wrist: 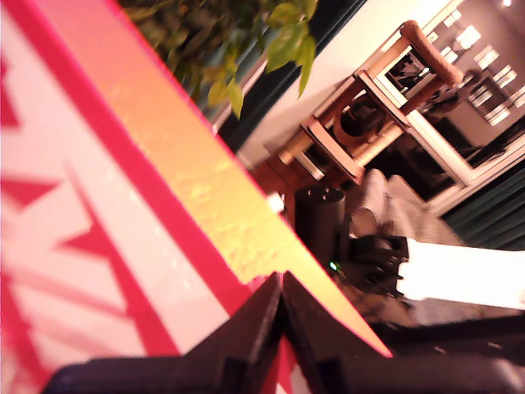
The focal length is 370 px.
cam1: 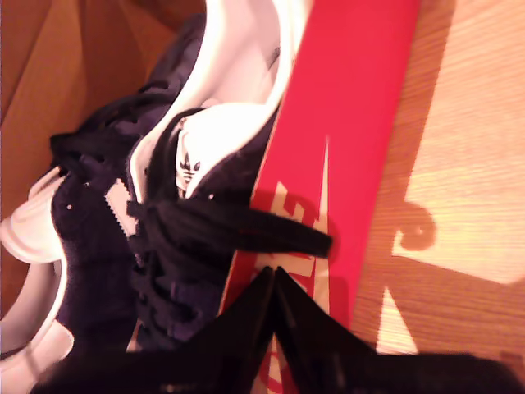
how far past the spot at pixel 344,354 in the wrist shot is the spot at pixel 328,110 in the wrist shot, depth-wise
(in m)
2.162 meters

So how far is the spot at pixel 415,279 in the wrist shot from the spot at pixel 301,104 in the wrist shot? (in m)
1.937 meters

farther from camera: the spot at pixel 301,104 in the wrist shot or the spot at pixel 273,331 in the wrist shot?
The spot at pixel 301,104 in the wrist shot

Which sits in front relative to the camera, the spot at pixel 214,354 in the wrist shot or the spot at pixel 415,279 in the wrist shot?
The spot at pixel 214,354 in the wrist shot

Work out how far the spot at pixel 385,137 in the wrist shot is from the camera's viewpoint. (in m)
2.264 meters

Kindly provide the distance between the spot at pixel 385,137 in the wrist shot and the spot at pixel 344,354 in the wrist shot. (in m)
2.329 meters

